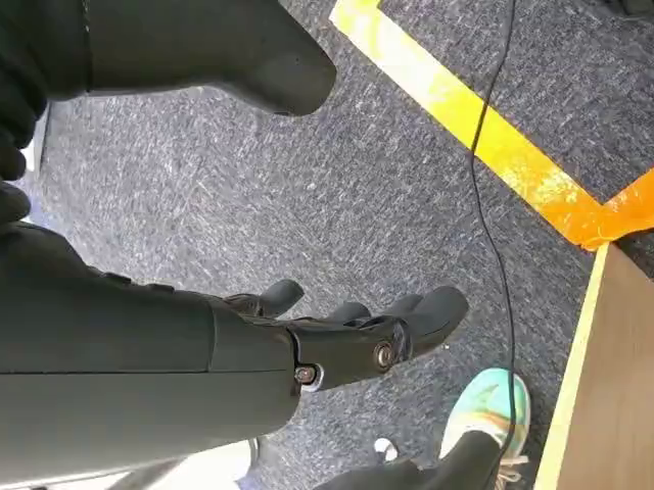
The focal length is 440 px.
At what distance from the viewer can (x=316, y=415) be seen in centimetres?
99.7

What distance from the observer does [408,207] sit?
706 mm

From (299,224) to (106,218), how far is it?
0.681m

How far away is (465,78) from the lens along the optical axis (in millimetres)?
596

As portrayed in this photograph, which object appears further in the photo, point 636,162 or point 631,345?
point 636,162

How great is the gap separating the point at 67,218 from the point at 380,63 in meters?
1.142

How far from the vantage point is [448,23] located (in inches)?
23.13

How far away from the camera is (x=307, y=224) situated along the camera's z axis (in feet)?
2.745

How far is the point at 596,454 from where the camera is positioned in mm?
250

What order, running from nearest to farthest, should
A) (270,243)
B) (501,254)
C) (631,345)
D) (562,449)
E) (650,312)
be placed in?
(562,449) → (631,345) → (650,312) → (501,254) → (270,243)

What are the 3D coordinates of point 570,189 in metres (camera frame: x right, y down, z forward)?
(0.318, -0.073, 0.563)

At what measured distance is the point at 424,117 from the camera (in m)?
0.646

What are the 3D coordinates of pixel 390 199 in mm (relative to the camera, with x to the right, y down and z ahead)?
(105, -74, 720)

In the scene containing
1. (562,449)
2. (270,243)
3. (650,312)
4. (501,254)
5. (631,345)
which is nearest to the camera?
(562,449)

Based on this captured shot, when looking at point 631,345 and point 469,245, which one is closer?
point 631,345

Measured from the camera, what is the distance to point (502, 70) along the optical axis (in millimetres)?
567

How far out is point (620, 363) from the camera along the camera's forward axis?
0.343 meters

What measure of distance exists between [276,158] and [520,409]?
0.592 m

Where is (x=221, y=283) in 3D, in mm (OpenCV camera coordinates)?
(-245, 90, 1041)

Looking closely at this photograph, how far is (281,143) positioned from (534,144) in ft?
1.418

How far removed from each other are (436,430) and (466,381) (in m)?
0.138

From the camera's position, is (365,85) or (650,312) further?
(365,85)

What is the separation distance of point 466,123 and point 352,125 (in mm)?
188
